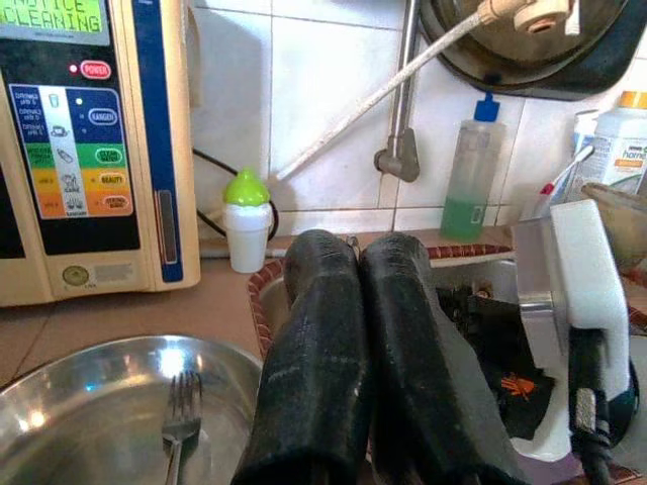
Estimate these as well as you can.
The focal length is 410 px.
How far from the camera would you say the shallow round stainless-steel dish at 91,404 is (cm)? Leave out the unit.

25.8

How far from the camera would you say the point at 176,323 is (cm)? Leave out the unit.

36.0

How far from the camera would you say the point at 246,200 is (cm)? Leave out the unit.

42.0

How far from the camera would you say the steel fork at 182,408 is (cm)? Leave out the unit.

26.9

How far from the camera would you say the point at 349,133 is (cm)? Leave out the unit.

54.0

